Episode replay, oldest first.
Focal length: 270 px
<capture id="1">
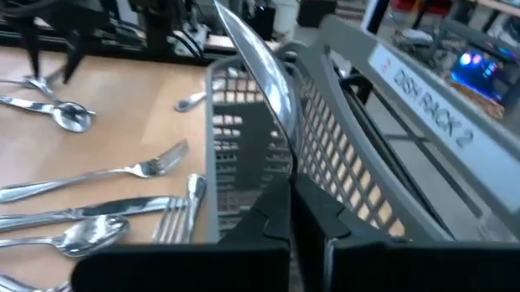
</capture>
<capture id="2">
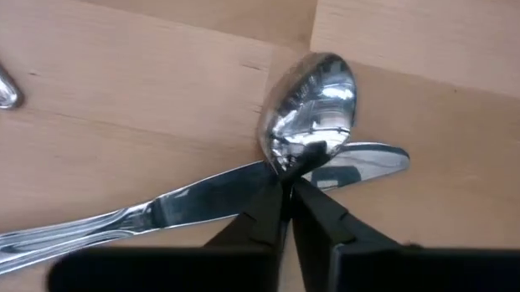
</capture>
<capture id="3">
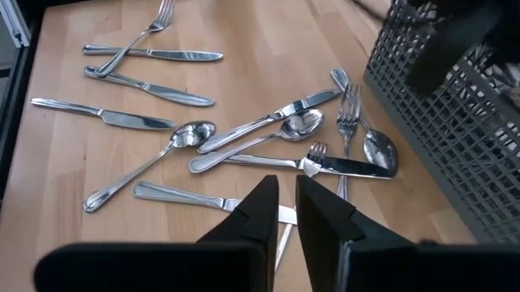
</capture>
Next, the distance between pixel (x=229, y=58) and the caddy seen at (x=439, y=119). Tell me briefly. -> 30.0 cm or so.
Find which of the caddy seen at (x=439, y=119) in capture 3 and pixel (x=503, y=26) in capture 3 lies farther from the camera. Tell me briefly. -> The caddy seen at (x=439, y=119) in capture 3 is the more distant one.
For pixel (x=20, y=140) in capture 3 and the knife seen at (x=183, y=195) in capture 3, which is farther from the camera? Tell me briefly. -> Probably pixel (x=20, y=140) in capture 3.
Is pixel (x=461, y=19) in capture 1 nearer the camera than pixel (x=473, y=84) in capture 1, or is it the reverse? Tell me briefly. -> That would be pixel (x=473, y=84) in capture 1.
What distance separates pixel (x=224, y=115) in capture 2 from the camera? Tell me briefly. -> About 10.1 cm.
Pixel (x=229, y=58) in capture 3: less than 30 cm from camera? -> Nope.
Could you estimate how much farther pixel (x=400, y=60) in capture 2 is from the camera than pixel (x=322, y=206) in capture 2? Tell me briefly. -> Pixel (x=400, y=60) in capture 2 is farther by 3.3 cm.
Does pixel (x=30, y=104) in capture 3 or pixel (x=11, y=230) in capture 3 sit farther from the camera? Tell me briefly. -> Pixel (x=30, y=104) in capture 3.
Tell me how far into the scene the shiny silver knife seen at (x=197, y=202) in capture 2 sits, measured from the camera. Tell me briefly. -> I'd estimate 9.8 cm.
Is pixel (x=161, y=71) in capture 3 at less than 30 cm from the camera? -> Nope.
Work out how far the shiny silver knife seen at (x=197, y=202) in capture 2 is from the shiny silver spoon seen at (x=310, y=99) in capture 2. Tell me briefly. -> roughly 5.4 cm
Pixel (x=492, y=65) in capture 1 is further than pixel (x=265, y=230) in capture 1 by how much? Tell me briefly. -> Something like 224.4 cm.
